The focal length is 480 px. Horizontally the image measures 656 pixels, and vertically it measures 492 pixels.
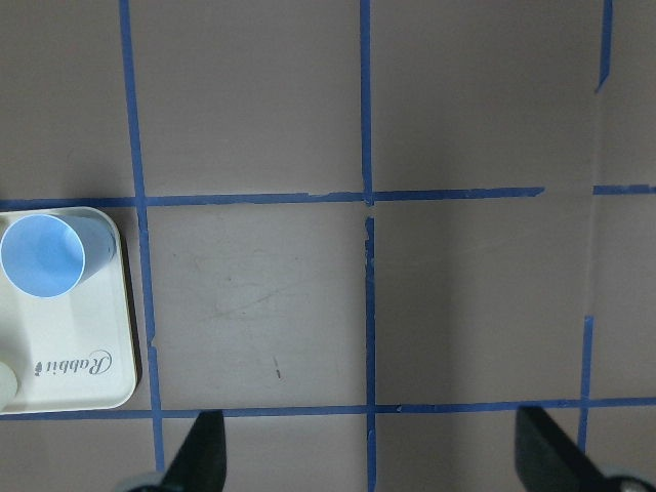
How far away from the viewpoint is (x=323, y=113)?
493 millimetres

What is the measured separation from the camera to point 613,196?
1.656ft

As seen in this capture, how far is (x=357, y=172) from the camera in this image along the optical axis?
501 mm

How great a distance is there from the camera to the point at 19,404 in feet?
1.755

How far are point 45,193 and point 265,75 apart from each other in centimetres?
26.5

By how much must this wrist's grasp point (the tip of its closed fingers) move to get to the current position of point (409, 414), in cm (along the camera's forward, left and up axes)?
(37.9, -7.7, -13.2)

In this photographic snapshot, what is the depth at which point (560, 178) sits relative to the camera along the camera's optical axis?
502 mm

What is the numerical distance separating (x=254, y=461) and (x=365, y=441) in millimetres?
130

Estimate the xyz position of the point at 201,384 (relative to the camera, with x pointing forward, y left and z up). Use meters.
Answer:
(0.535, 0.146, -0.154)

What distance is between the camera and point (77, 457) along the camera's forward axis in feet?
1.794

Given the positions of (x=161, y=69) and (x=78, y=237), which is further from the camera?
(x=161, y=69)

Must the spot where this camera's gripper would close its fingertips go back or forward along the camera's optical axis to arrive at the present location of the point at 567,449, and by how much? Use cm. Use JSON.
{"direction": "back", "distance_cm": 4.1}

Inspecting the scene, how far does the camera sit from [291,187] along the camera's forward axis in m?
0.504

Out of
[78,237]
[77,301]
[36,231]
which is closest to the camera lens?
[78,237]

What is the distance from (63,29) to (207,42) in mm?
147

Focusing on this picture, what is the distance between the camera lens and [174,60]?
1.593 ft

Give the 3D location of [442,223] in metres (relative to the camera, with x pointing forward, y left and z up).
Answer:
(0.509, -0.119, 0.026)

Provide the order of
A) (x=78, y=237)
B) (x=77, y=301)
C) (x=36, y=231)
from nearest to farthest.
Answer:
(x=78, y=237), (x=36, y=231), (x=77, y=301)

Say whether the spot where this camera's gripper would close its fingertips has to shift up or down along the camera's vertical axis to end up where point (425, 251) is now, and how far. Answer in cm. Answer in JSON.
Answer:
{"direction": "up", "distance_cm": 5.4}

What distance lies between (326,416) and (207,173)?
30.0 cm

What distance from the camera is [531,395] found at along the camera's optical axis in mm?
537

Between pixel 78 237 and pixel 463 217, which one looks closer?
pixel 78 237

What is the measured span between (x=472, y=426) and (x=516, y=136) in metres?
0.325

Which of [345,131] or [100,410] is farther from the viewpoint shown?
[100,410]

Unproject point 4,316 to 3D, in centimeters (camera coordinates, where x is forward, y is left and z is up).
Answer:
(52.1, 35.9, -7.5)

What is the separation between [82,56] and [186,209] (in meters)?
0.185

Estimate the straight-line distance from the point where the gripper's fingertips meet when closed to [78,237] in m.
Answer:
0.363
